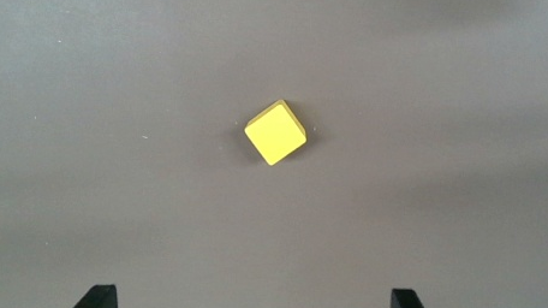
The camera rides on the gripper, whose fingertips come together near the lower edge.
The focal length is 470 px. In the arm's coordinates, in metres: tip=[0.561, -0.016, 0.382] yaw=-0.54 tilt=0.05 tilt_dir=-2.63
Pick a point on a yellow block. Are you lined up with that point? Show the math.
Yellow block: at (277, 134)
Going straight down, the gripper lands at: (283, 137)
Gap right in the picture ≈ -0.007 m
Gap up in the picture ≈ 0.004 m
Picture right, in the arm's axes = (cos(yaw), sin(yaw)) = (cos(-0.54), sin(-0.54)) = (0.858, -0.514)
Picture up, in the arm's axes = (-sin(yaw), cos(yaw)) = (0.514, 0.858)
Move = gap right × picture right + gap up × picture up = -0.007 × (0.858, -0.514) + 0.004 × (0.514, 0.858) = (-0.004, 0.007) m
Target = tip + move = (0.561, -0.016) + (-0.004, 0.007) = (0.557, -0.009) m
Length of the move = √((-0.004)² + 0.007²) = 0.008 m
Lined up (within 0.02 m)? 0.008 < 0.02, so yes
